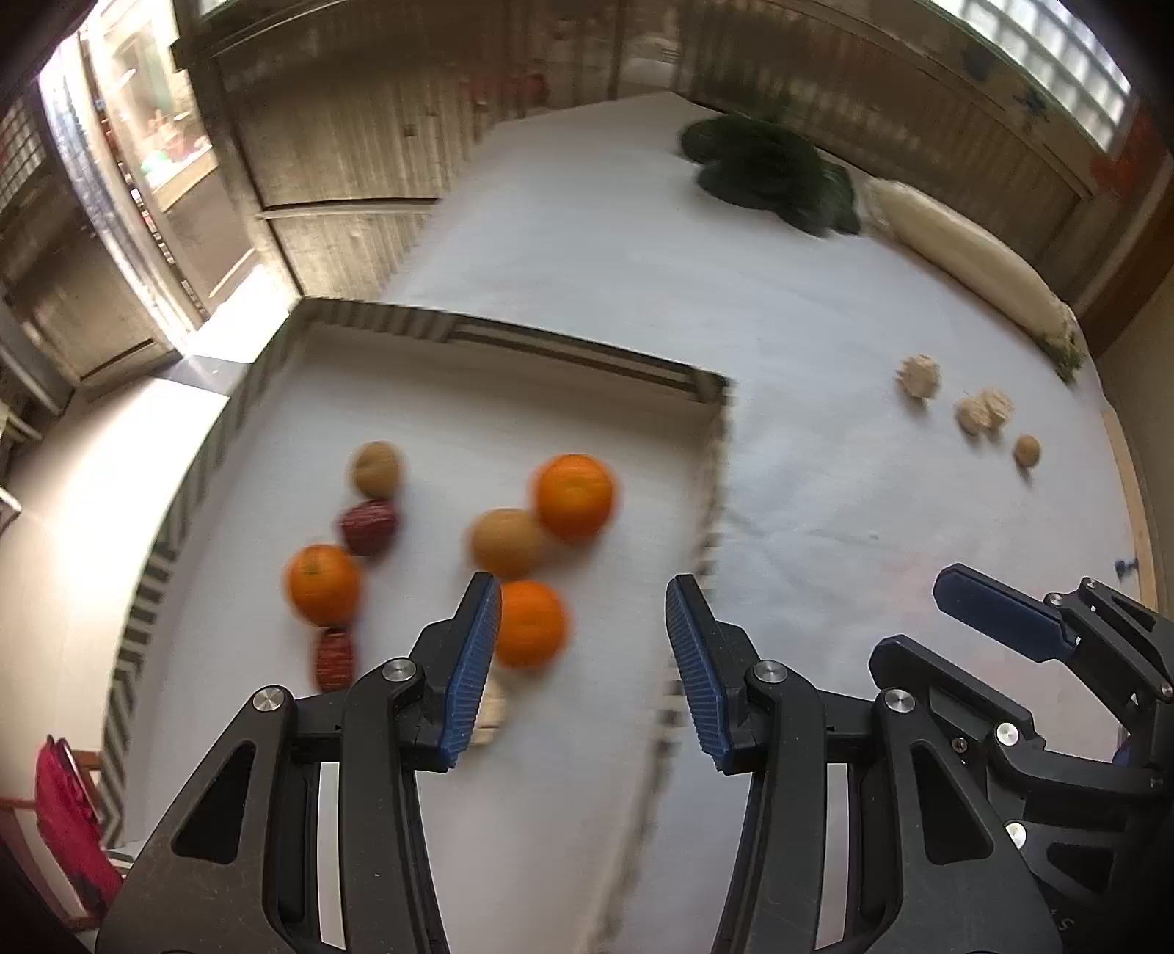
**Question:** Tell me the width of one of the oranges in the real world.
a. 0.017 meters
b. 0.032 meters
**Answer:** b.

